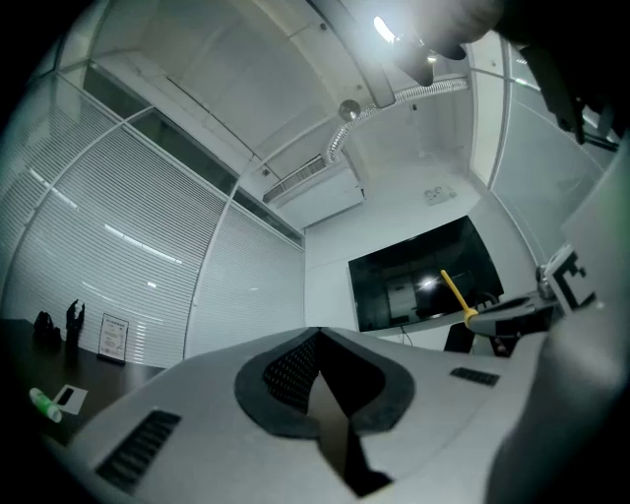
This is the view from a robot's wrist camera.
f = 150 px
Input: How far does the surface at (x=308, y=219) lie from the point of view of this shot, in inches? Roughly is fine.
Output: about 85in
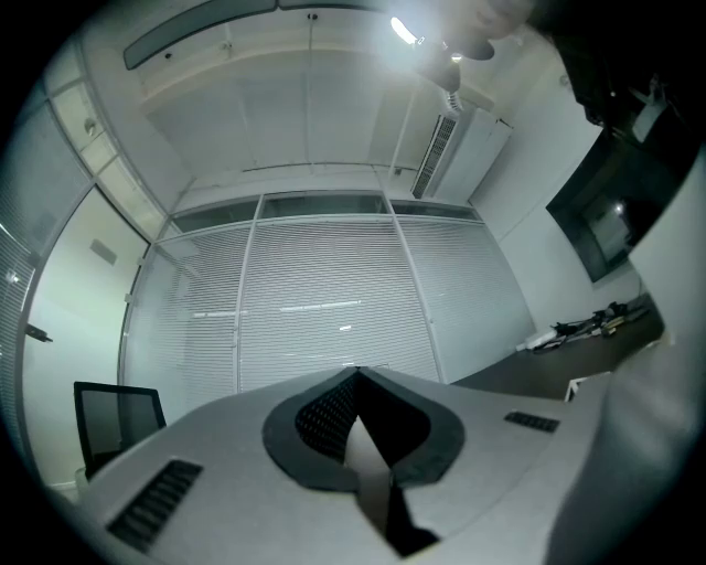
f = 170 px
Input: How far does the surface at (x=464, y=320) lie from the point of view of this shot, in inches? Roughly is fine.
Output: about 45in
